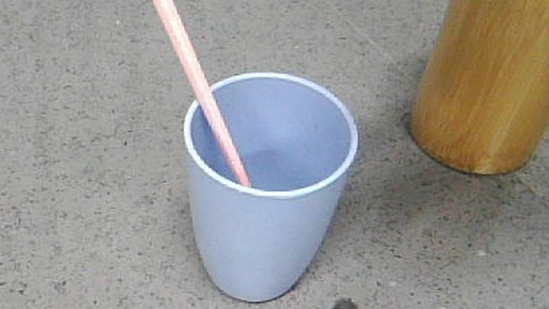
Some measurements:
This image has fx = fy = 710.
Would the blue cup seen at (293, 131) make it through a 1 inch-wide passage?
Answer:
No.
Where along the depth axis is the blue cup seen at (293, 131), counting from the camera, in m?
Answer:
0.360 metres.
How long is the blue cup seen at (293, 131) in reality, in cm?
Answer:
11.2 centimetres.
